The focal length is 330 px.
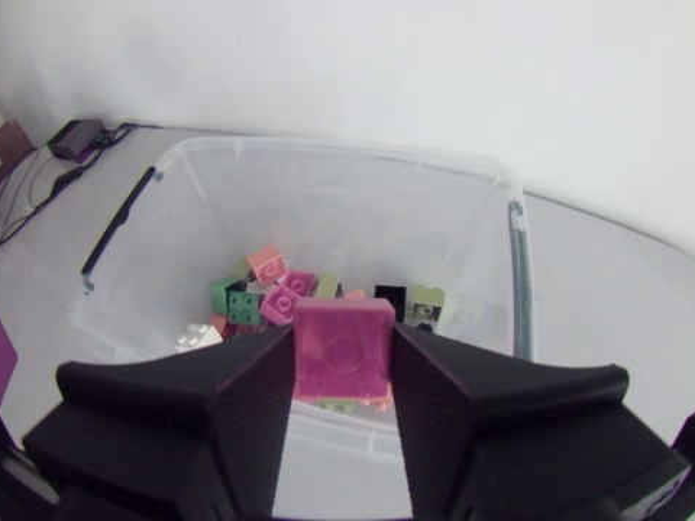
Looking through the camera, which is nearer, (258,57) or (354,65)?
(354,65)

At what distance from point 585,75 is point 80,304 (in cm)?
52.2

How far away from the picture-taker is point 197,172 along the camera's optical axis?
26.2cm

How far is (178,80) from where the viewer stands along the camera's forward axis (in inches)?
19.53

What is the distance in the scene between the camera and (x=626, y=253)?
34.6 cm

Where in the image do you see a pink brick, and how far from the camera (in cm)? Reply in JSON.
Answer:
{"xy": [342, 349], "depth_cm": 10.6}

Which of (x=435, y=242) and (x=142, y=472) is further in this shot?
(x=435, y=242)

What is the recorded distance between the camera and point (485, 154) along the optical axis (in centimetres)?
41.3

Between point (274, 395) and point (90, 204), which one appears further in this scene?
point (90, 204)

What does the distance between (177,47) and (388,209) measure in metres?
0.50

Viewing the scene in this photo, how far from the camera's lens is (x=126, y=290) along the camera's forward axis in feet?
0.71

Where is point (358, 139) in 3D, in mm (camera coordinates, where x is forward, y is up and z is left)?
(484, 186, -17)

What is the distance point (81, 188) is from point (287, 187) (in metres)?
0.61

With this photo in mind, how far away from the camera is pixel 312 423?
0.13 metres

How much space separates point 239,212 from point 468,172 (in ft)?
0.67

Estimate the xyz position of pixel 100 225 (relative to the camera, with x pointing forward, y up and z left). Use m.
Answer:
(0.464, 0.057, 0.439)

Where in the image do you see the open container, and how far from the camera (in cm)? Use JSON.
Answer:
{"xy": [330, 149], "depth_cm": 22.5}

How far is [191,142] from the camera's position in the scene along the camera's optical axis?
0.24 metres

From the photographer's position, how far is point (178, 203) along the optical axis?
261mm
